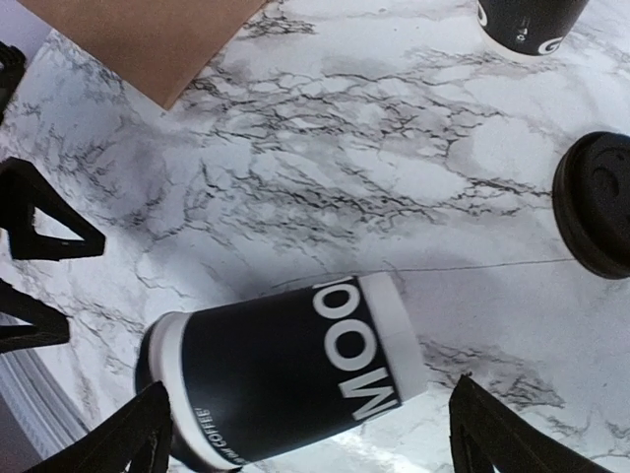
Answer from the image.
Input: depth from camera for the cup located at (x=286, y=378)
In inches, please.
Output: 5
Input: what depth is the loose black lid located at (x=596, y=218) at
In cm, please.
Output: 13
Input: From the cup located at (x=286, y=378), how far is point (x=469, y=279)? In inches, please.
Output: 5
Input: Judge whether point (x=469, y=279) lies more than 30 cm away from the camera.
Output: No
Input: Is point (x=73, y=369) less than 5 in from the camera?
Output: No
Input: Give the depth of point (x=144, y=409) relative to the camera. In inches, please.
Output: 3
